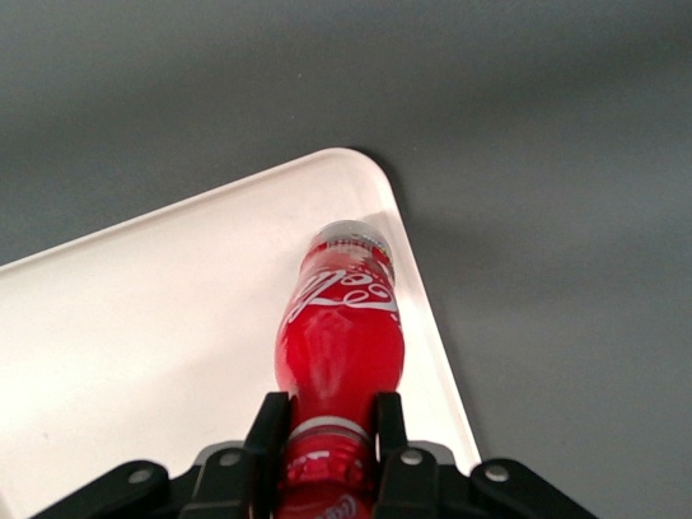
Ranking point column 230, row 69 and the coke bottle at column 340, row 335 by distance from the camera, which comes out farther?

point column 230, row 69

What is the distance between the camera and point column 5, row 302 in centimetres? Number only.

34.6

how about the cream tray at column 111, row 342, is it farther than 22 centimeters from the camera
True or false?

True

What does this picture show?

A black gripper is holding a red bottle with white lettering over a pale tray on a grey surface.

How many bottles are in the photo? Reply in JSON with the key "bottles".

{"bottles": 1}

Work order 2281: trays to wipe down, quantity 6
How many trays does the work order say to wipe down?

6 trays

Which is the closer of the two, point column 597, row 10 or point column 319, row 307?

point column 319, row 307

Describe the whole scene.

A pale, shallow tray with rounded corners sits on a plain dark grey surface. A red bottle with white script lettering lies near one corner of it, pointing away from the camera. The black jaws of a gripper reach in from the bottom edge, one on each side of the bottle.

